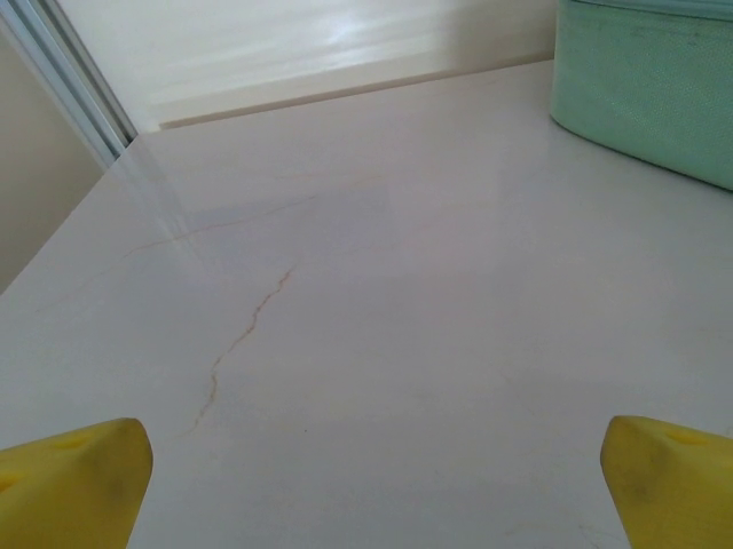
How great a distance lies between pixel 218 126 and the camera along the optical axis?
421 millimetres

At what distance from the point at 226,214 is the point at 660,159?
0.262m

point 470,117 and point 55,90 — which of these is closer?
point 470,117

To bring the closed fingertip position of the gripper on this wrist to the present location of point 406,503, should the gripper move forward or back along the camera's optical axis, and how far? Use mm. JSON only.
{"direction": "forward", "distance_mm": 58}

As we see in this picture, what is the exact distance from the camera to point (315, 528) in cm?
15.2

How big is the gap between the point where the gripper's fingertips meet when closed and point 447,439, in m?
0.080

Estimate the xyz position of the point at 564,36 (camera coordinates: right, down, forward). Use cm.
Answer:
(11.3, -13.7, 25.7)

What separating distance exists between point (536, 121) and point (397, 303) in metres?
0.180

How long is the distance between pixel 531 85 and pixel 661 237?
18.7cm

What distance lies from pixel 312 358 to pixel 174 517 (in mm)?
80

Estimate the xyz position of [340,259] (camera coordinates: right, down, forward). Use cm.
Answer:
(-1.5, -0.8, 24.8)

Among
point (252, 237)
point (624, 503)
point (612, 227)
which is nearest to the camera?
point (624, 503)

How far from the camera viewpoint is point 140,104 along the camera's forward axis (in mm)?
463

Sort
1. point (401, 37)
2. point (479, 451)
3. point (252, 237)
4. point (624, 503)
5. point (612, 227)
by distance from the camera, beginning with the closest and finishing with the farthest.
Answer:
1. point (624, 503)
2. point (479, 451)
3. point (612, 227)
4. point (252, 237)
5. point (401, 37)

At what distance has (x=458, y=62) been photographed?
0.415m

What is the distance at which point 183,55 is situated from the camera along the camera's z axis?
42.5 centimetres

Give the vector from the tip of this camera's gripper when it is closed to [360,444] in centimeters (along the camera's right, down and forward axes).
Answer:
(-0.4, 3.0, 7.6)

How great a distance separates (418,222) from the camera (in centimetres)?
25.6

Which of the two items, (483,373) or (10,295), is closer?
(483,373)

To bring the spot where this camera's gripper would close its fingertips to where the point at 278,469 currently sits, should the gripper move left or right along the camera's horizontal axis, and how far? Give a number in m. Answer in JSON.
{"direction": "left", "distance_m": 0.035}

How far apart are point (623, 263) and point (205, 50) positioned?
1.320 ft

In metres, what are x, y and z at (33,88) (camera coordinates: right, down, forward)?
(-0.299, -0.166, 0.400)

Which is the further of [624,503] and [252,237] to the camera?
[252,237]

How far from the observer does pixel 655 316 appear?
18.2cm

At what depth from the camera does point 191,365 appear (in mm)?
216

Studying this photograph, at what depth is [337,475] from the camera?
16.4 cm
